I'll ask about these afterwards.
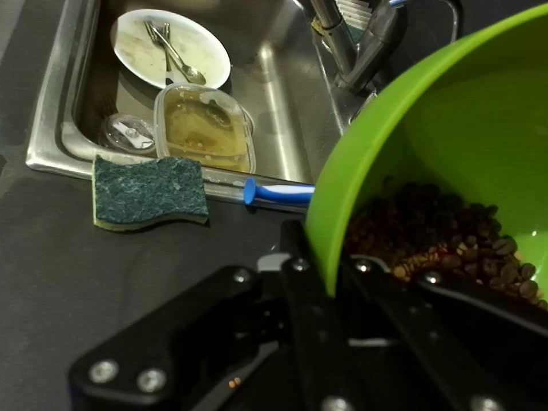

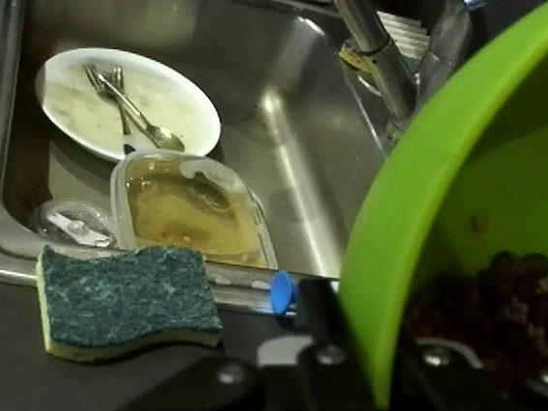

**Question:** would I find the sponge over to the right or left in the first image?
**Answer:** Left.

